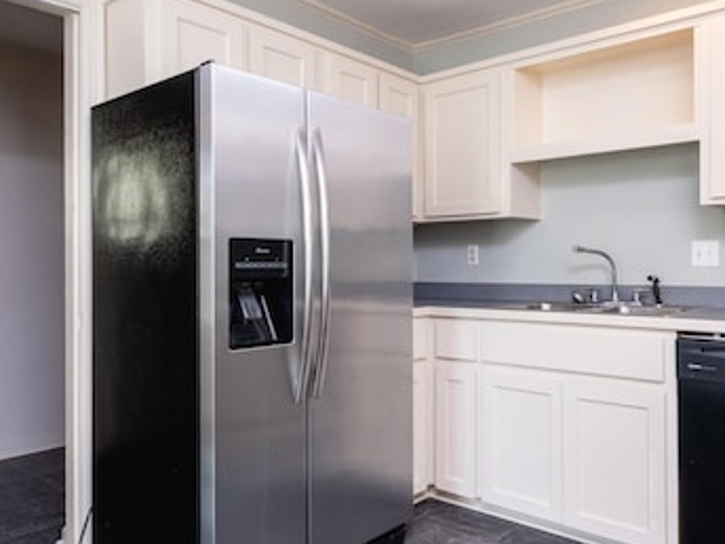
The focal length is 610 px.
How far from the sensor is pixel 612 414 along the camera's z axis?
2280 millimetres

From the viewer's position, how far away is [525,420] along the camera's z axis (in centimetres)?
257

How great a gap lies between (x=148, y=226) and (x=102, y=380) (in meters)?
0.62

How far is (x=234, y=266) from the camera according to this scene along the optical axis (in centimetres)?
191

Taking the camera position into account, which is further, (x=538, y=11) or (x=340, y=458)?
(x=538, y=11)

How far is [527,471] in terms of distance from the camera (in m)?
2.58

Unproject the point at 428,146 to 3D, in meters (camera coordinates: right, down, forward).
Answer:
(0.38, -0.69, 3.35)

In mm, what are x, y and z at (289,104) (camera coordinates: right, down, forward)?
(-221, -543, 2019)

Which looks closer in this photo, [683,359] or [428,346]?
[683,359]

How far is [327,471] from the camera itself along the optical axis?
7.13 feet

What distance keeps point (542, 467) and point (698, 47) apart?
1.86m

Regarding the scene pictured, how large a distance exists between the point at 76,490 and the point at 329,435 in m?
1.09

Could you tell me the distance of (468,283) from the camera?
11.6 feet

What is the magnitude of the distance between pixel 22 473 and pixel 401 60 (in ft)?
10.5

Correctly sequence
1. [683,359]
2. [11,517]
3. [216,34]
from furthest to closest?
[11,517] → [216,34] → [683,359]

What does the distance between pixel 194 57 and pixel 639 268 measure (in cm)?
215

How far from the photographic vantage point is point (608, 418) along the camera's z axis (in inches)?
90.3

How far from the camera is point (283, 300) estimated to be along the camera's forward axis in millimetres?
2060

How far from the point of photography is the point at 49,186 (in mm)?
4187

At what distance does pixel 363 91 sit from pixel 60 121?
2.22 m

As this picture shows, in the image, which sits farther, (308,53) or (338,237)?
(308,53)

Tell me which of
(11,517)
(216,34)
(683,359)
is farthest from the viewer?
(11,517)

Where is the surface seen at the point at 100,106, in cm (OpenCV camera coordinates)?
(-91, -59, 233)
